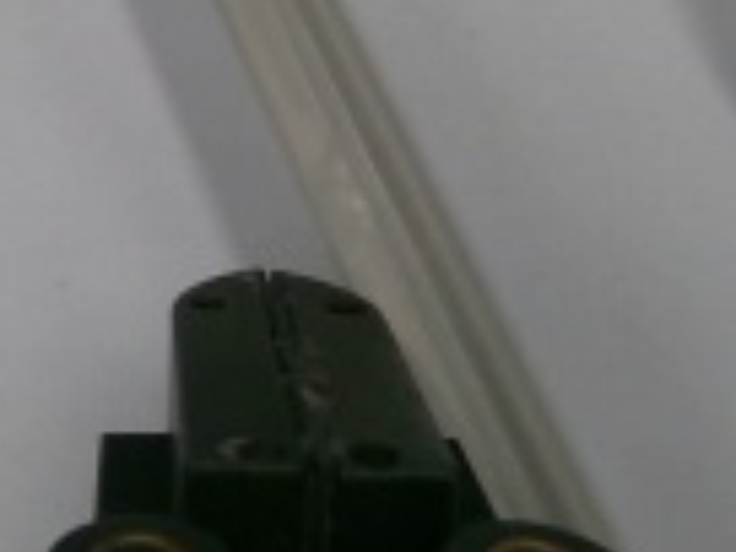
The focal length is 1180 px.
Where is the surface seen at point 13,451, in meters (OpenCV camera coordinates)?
(-0.035, 0.018, 0.113)

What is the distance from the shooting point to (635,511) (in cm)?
12.1

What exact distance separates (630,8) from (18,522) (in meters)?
0.10

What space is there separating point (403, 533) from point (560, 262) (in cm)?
6.3

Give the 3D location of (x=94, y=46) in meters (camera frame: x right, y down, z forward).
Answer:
(-0.033, -0.028, 0.140)

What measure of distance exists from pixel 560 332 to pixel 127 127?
5.3cm

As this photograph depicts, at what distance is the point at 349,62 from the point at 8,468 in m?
0.06

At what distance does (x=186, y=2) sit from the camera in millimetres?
145

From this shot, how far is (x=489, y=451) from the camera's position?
119mm

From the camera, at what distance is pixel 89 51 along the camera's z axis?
139 mm

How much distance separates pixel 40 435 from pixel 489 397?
4.5 cm

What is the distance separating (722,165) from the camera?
146 mm

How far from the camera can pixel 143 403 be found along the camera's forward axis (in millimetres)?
118

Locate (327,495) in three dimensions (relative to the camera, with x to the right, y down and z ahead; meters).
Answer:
(-0.003, 0.014, 0.076)

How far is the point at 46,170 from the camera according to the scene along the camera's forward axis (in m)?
0.13

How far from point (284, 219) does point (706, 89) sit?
0.06 m

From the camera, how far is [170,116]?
13.4 cm

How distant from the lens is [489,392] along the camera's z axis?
0.12 m
